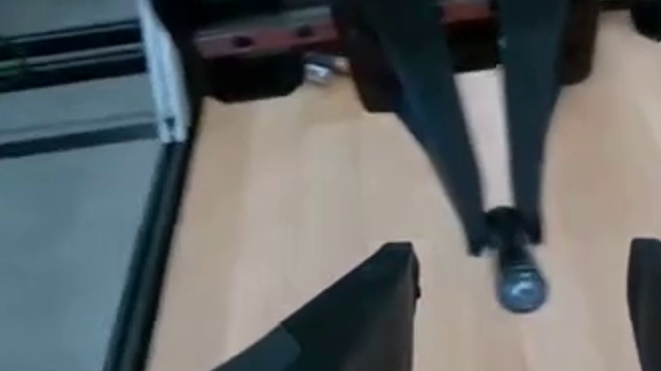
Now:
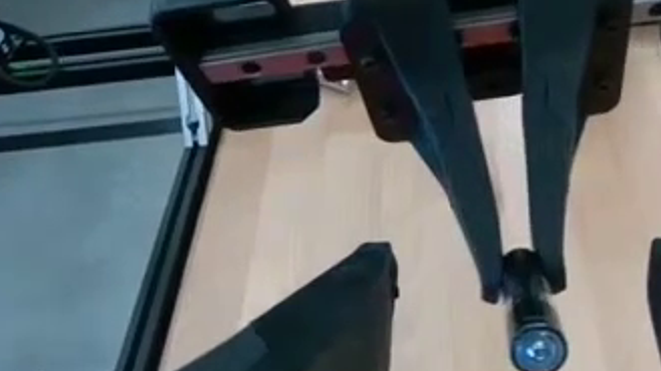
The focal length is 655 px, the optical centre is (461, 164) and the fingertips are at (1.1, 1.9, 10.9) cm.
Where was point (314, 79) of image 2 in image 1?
[300, 57]
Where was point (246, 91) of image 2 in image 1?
[237, 65]
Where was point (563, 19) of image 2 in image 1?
out of view
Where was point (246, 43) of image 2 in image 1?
[237, 19]
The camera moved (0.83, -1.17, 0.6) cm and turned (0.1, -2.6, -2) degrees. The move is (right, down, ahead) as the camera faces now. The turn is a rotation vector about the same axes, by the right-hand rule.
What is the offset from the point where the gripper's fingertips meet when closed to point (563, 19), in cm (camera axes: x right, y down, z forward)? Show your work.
Same point in image 1: out of view, so can't triangulate
Depth ≈ 16.6 cm
Right of the camera = (x - centre x) · depth / focal length = (563 - 461) · 16.6 / 655 = 2.6 cm
Down from the camera = (y - centre y) · depth / focal length = (19 - 164) · 16.6 / 655 = -3.7 cm
Offset = (right, down, depth) - fingertips = (2.6, -3.7, 16.6) - (1.1, 1.9, 10.9) = (1.5, -5.6, 5.7) cm
Would closing now pinch that exact spot? no
